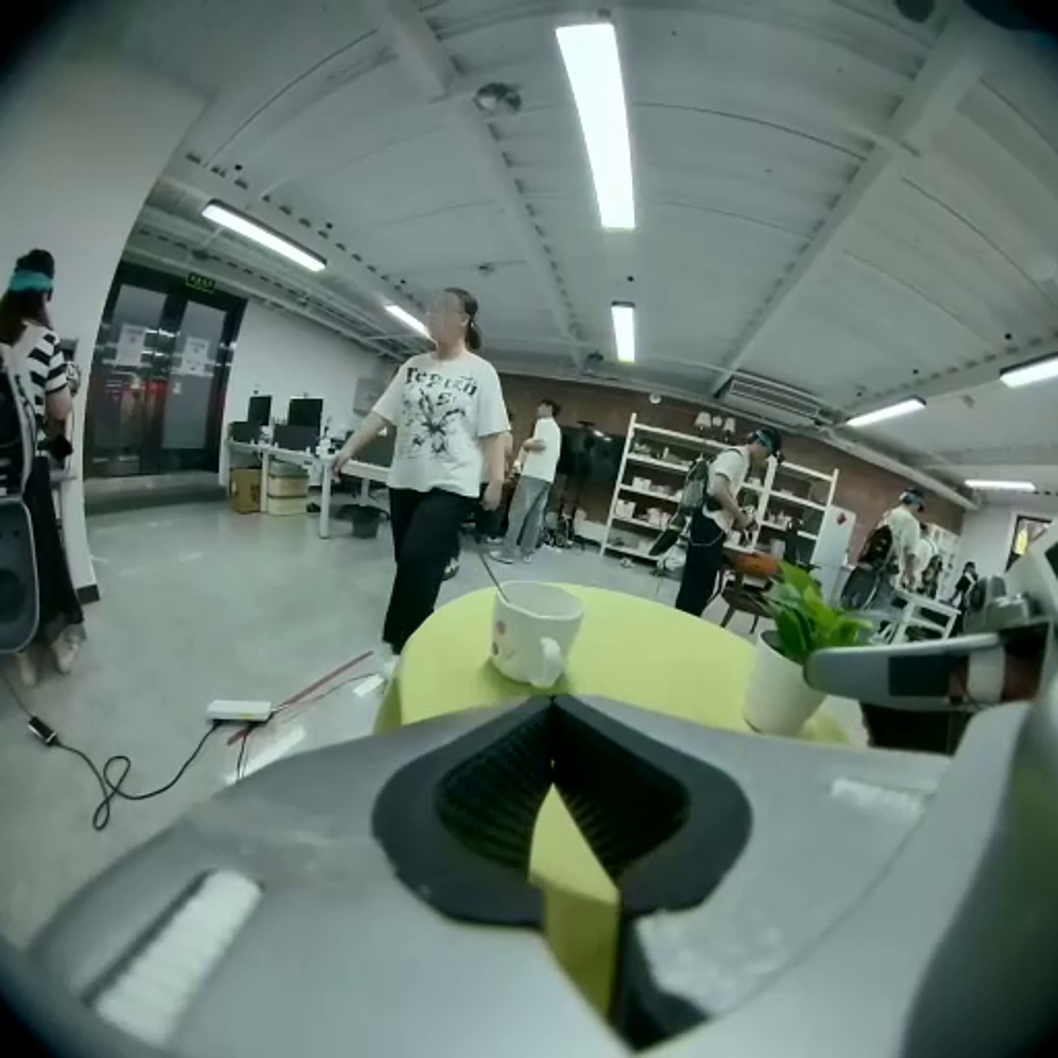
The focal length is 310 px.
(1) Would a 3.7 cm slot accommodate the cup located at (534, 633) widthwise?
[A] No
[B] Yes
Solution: A
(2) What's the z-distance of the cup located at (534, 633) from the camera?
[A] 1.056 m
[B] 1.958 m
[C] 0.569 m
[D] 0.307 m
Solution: D
